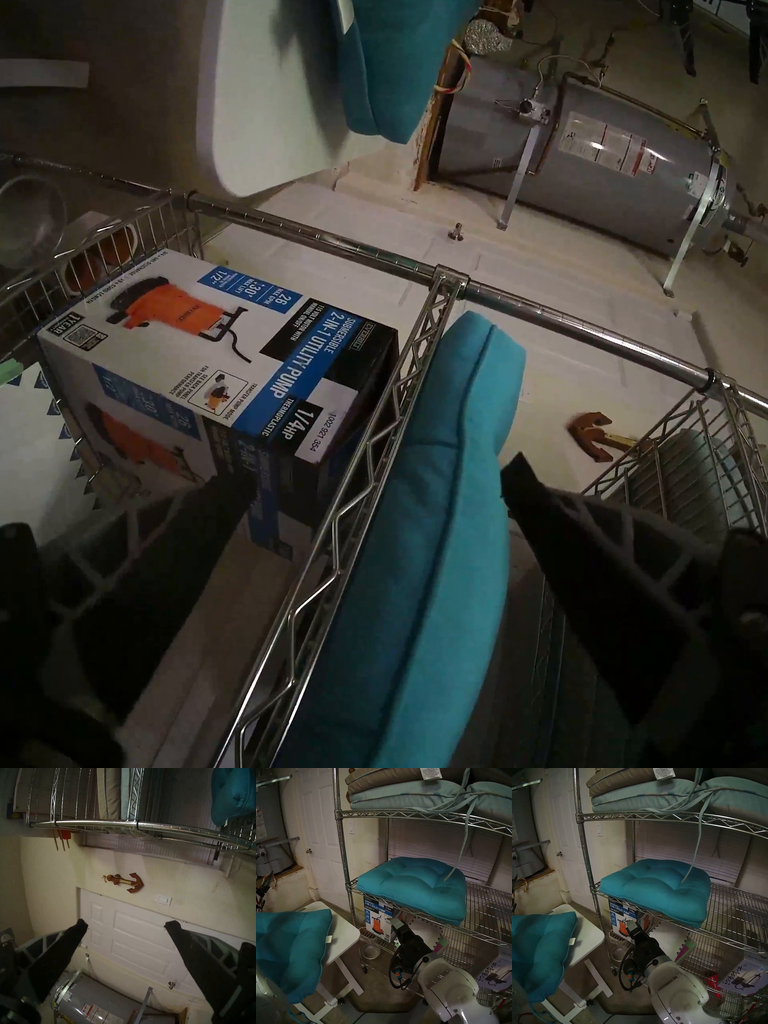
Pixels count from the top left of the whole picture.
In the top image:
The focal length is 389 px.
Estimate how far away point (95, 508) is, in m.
0.454
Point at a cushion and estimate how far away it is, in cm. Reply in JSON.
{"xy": [442, 517], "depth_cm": 21.9}
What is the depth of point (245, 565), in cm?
65.4
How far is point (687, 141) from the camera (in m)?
1.499
